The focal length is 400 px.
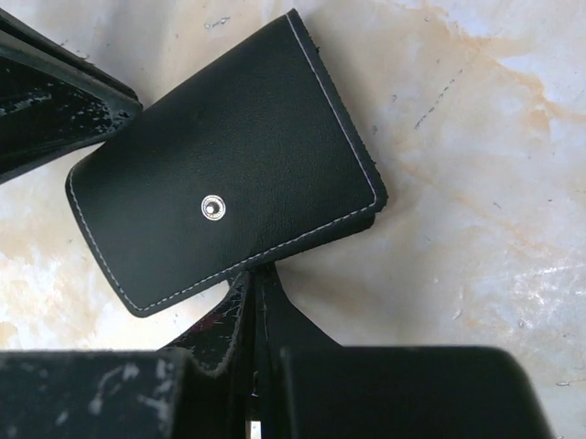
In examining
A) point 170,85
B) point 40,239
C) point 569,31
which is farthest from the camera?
point 40,239

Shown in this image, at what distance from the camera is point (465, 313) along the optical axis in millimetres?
131

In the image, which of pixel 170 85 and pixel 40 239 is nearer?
pixel 170 85

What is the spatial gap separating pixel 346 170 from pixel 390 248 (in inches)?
1.29

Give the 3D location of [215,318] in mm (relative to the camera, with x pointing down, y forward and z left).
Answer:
(24, 95, 19)

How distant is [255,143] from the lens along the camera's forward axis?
0.130 metres

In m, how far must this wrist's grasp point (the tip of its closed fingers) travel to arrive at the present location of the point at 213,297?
0.027

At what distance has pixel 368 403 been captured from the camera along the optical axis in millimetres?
31

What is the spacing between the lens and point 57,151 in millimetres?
143

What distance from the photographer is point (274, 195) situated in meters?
0.130

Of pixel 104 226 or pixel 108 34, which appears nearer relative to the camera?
pixel 104 226

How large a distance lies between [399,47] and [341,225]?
6.1 cm

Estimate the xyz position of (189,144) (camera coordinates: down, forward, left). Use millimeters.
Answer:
(-26, 136, 36)

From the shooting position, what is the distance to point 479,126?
12.5cm

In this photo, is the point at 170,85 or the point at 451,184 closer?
the point at 451,184

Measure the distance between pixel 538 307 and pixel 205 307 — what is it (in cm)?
12.0

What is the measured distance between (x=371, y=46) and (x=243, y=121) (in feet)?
0.163

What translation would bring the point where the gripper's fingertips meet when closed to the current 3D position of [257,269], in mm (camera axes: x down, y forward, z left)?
(-4, -7, 0)

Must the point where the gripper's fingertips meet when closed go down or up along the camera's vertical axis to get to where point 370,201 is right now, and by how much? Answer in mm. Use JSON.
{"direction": "up", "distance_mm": 27}

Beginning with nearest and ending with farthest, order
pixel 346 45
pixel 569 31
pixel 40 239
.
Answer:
pixel 569 31 < pixel 346 45 < pixel 40 239

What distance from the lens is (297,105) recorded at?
0.413 feet

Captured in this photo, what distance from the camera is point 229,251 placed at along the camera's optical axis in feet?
0.445

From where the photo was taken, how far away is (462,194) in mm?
128

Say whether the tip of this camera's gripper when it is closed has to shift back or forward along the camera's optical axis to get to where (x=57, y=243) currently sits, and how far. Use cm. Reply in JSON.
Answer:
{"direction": "forward", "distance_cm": 4.4}

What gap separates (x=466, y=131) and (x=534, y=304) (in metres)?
0.057

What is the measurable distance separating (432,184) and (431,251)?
0.022 meters

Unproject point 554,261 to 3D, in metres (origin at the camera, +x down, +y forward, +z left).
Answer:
(0.012, 0.121, -0.077)
